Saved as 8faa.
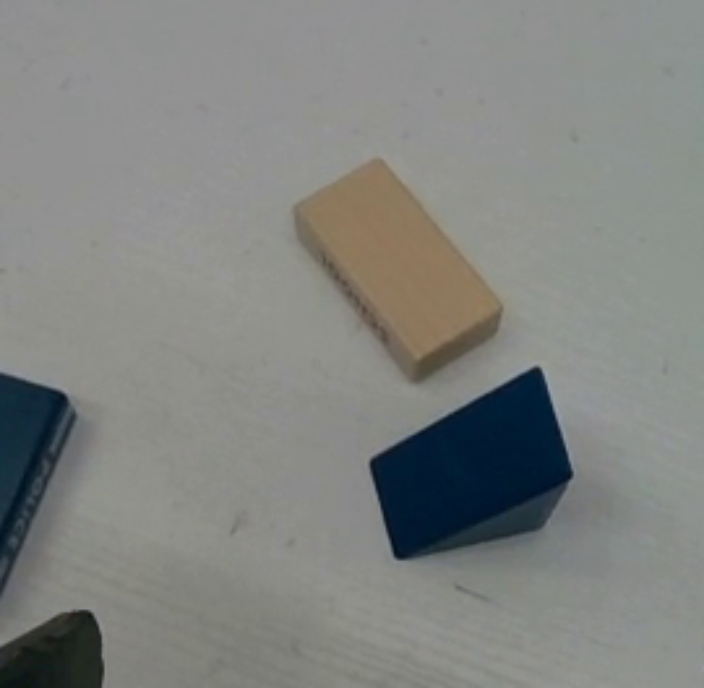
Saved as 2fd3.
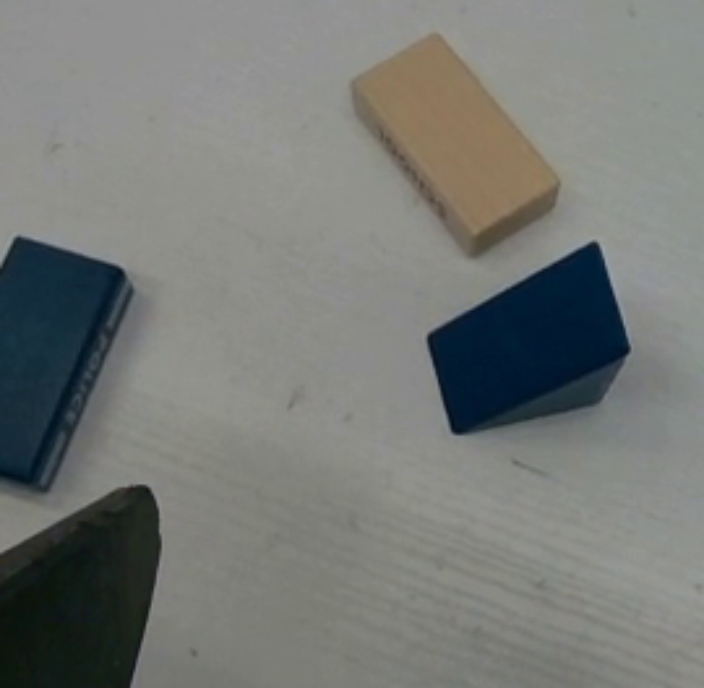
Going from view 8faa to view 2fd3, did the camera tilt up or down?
down
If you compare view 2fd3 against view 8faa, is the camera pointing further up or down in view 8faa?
up
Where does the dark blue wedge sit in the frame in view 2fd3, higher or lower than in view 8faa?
higher
